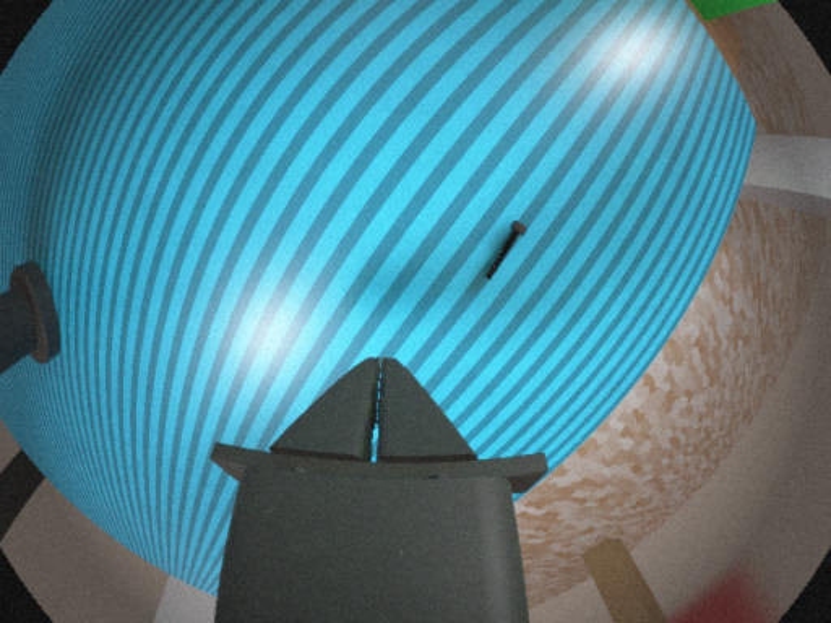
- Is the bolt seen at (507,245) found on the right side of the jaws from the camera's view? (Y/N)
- Y.
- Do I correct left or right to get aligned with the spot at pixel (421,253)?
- My answer: right.
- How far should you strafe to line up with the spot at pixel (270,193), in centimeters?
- For the spot at pixel (270,193): 5.1 cm left.
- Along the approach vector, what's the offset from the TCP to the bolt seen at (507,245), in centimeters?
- The bolt seen at (507,245): 4.4 cm.
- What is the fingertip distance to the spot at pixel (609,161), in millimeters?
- About 150 mm.
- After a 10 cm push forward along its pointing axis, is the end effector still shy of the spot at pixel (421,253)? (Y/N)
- N.
